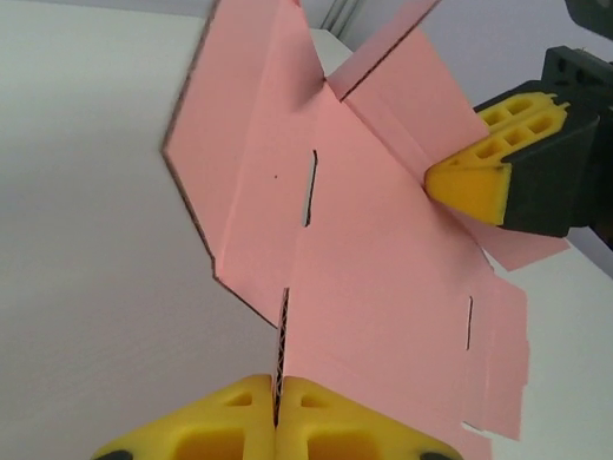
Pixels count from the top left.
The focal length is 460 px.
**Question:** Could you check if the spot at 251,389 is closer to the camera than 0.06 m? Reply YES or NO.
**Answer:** NO.

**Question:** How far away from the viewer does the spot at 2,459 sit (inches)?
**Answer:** 7.2 in.

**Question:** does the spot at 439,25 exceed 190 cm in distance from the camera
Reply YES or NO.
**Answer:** NO.

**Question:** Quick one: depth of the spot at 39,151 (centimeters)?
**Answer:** 30.3 cm.

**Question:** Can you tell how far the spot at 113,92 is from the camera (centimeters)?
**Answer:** 38.8 cm.

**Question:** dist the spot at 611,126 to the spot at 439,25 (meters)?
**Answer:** 0.637 m.

